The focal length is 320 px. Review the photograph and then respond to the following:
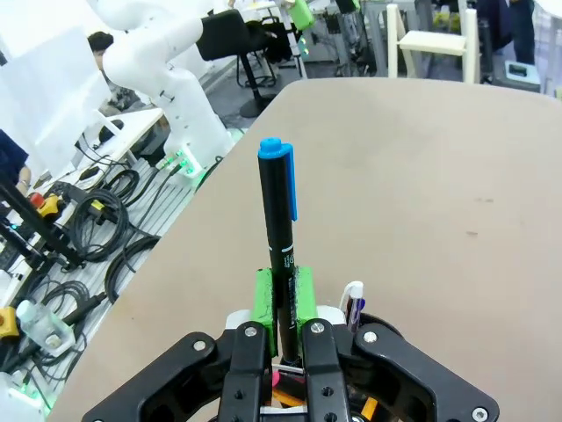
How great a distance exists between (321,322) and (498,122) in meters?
0.481

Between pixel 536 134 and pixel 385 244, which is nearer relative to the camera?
pixel 385 244

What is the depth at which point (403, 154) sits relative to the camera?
0.417m

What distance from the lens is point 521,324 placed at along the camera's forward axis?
22.2 cm

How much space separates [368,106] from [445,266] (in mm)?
339

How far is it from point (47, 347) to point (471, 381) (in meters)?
0.696

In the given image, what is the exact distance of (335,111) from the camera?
541 mm

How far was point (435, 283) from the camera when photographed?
0.926ft

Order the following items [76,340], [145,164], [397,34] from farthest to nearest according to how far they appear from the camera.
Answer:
[397,34] > [145,164] > [76,340]

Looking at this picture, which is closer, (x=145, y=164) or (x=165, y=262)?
(x=165, y=262)

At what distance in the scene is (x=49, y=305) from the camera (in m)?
0.635

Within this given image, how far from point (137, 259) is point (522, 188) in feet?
2.328

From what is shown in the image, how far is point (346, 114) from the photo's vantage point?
52.5cm

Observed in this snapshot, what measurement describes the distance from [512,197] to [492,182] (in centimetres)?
3.4

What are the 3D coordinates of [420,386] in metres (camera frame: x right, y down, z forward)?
(0.038, 0.046, 0.073)

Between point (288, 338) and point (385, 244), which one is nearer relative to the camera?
point (288, 338)

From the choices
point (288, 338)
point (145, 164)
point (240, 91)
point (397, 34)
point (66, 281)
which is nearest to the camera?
point (288, 338)

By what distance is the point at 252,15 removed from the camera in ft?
7.098

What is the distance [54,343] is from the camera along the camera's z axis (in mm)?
485

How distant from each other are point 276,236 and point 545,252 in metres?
0.315

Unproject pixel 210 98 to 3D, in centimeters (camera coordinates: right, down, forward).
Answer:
(-74.8, -124.5, 311.7)

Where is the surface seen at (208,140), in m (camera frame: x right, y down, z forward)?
(-0.175, -0.184, 0.733)

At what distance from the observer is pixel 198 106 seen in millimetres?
678
